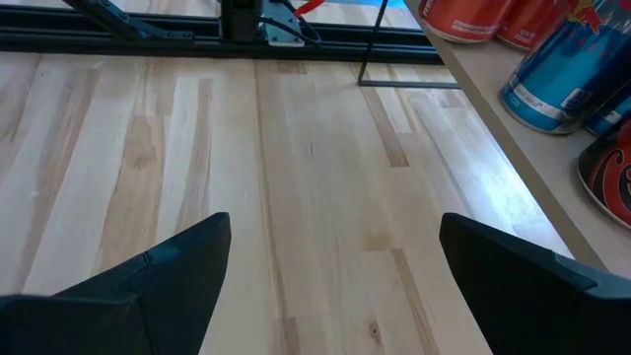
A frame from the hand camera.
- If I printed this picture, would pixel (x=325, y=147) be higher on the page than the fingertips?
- Yes.
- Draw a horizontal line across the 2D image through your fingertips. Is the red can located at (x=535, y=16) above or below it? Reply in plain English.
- In the 2D image, the red can located at (x=535, y=16) is above the fingertips.
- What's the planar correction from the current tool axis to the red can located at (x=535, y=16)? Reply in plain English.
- Getting the TCP in line with the red can located at (x=535, y=16) takes 15.9cm to the right and 8.3cm up.
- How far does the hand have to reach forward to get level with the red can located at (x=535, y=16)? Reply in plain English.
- The along-axis distance from the fingertips to the red can located at (x=535, y=16) works out to 17.2cm.
